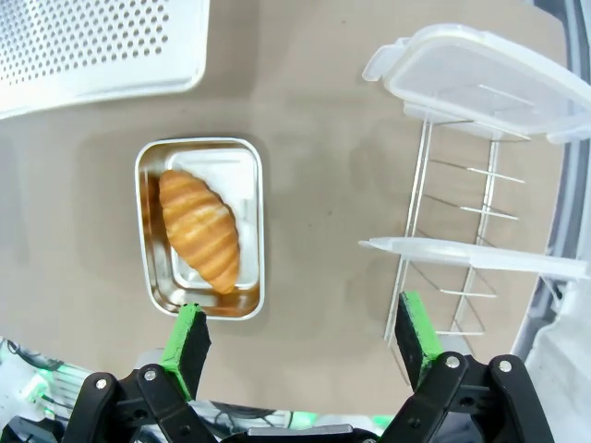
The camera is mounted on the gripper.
depth to the spot at pixel (325, 345) - 408 mm
which nearer the spot at pixel (283, 131) vs the spot at pixel (309, 344) - the spot at pixel (283, 131)
the spot at pixel (276, 183) distance from viewpoint - 357 mm
d(the spot at pixel (433, 68), the spot at pixel (325, 345)) - 333 mm
depth of the spot at pixel (522, 233) - 359 mm
foreground pick, the spot at pixel (531, 75) vs the spot at pixel (433, 68) - the spot at pixel (531, 75)
